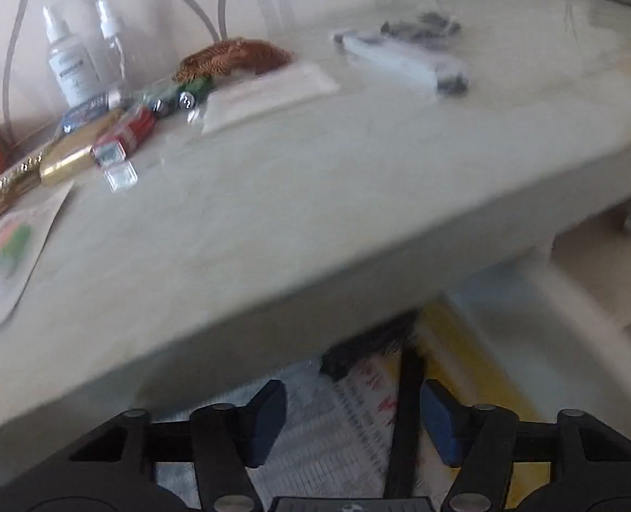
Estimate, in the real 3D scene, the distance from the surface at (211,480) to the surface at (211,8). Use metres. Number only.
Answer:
0.374
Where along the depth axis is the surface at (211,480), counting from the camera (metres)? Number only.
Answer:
0.062
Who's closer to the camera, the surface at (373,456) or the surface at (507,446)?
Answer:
surface at (507,446)
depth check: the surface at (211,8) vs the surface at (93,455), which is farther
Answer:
surface at (211,8)
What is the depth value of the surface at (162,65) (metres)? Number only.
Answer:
0.327
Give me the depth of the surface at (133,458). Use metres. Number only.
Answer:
0.066
